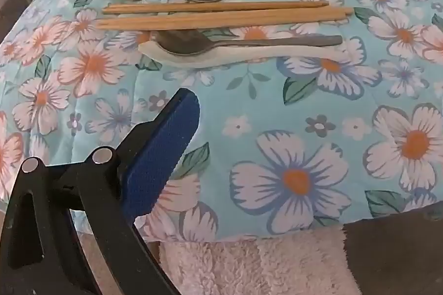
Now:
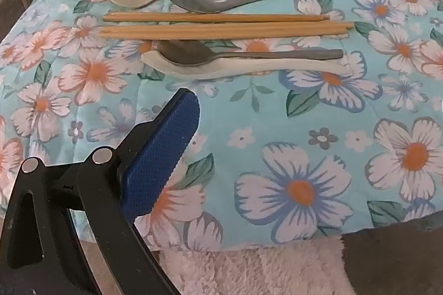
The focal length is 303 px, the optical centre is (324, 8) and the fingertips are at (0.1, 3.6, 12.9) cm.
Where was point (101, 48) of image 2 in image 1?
[100, 40]
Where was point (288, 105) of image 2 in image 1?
[285, 92]
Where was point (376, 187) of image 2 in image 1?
[374, 177]
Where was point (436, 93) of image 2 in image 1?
[437, 78]
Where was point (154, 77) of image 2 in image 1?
[152, 67]
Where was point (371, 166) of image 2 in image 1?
[369, 155]
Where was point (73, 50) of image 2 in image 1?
[73, 43]
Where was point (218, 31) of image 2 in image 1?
[216, 20]
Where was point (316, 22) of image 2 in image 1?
[314, 9]
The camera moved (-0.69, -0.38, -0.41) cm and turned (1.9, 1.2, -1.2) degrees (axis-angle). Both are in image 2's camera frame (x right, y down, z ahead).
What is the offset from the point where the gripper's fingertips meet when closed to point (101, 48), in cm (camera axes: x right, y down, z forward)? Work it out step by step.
In image 1: (100, 40)
Lens distortion: too large to triangulate
Estimated depth ≈ 21.3 cm
Right of the camera ≈ -19.7 cm
Down from the camera ≈ 3.6 cm
From the fingertips = (right, down, depth) − fingertips = (-19.7, 3.6, 21.3) − (0.1, 3.6, 12.9) = (-19.8, 0.0, 8.4) cm
Between the fingers? no
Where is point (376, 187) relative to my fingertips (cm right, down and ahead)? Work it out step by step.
In image 1: (374, 177)
Lens distortion: too large to triangulate
Estimated depth ≈ 15.6 cm
Right of the camera ≈ 3.1 cm
Down from the camera ≈ 10.8 cm
From the fingertips = (right, down, depth) − fingertips = (3.1, 10.8, 15.6) − (0.1, 3.6, 12.9) = (3.0, 7.2, 2.7) cm
Between the fingers? no
